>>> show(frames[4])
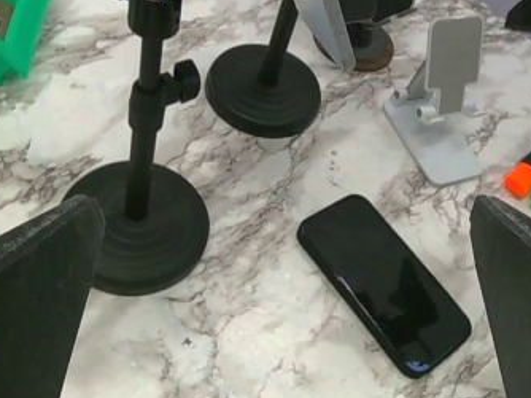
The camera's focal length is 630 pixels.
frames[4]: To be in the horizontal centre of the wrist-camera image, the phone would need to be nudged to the left.
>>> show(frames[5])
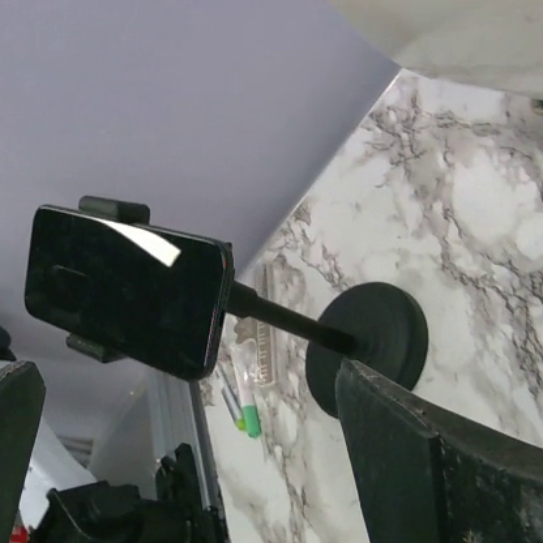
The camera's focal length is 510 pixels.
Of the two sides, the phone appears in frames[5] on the left.
